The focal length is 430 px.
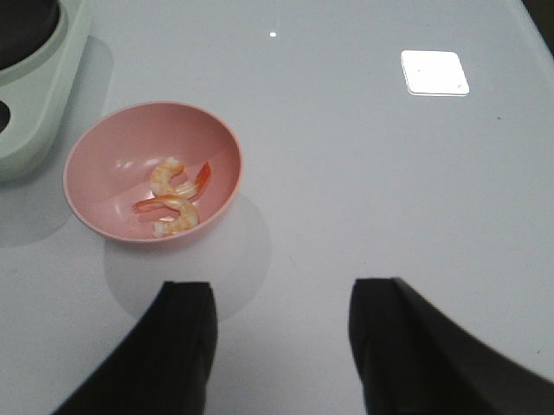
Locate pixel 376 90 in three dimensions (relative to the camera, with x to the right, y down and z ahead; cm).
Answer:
(11.2, -11.7, 46.8)

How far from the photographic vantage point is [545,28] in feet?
1.772

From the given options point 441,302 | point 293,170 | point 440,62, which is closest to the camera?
point 441,302

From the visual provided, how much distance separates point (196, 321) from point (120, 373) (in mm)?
18

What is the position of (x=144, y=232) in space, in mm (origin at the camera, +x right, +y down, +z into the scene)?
(-106, 29, 351)

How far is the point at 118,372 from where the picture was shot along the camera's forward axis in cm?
7.7

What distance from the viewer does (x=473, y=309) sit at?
0.341m

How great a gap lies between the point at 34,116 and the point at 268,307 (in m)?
0.243

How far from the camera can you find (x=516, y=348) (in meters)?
0.326

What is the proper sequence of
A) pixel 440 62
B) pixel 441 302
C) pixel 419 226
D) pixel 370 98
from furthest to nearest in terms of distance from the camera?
pixel 440 62, pixel 370 98, pixel 419 226, pixel 441 302

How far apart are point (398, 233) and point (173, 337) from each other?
1.037 ft

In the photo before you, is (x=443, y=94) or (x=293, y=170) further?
(x=443, y=94)

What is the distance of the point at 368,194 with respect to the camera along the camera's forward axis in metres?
0.394

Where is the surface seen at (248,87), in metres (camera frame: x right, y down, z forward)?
(-0.029, -0.118, 0.460)

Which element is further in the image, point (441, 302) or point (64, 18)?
point (64, 18)

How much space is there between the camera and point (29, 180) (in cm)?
38.4

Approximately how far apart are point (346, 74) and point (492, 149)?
0.171 meters

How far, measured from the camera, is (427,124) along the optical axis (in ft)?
1.458

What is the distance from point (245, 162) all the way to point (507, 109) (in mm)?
290

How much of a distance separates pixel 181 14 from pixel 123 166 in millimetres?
251

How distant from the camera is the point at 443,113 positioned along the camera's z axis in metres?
0.454

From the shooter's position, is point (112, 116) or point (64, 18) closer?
point (112, 116)

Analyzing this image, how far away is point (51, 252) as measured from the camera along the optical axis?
13.77 inches
